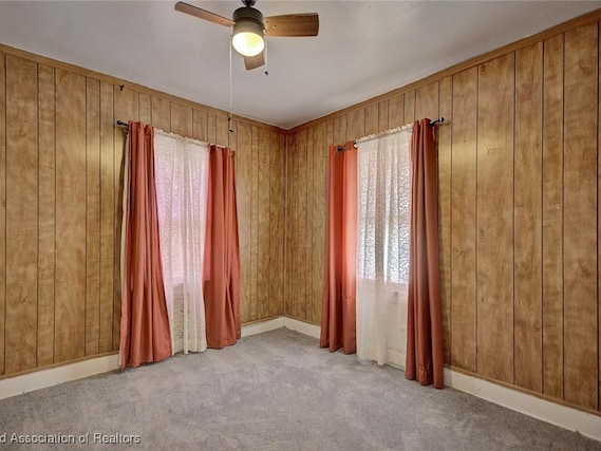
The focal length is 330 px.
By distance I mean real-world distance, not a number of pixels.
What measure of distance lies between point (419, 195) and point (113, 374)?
301cm

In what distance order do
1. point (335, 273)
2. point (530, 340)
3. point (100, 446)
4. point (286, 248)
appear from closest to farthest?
point (100, 446) → point (530, 340) → point (335, 273) → point (286, 248)

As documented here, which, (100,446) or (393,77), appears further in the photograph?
(393,77)

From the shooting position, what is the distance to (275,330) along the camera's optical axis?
4161 millimetres

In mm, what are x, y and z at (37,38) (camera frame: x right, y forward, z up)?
(-1882, 2280, 1336)

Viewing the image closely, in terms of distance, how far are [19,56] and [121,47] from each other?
0.81 meters

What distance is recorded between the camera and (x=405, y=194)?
3.01 meters

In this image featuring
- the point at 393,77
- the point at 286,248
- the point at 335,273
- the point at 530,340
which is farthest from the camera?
the point at 286,248

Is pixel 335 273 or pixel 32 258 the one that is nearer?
pixel 32 258

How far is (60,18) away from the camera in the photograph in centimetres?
206

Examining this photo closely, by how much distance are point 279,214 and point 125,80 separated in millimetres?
2221

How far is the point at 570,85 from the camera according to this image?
2225 millimetres

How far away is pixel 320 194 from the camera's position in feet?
12.8

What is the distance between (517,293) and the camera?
2.44 metres

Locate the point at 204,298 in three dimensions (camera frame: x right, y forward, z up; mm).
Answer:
(-1041, 3519, -786)

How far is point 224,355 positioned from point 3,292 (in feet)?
6.21

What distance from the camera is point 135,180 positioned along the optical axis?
289cm

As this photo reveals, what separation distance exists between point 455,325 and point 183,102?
10.8 feet

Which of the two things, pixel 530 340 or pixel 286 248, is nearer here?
pixel 530 340

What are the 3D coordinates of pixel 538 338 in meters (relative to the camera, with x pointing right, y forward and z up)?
(1.62, 2.34, -0.78)

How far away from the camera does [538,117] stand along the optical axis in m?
2.35

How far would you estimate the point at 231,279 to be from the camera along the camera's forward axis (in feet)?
12.0

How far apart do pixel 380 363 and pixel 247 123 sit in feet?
9.84
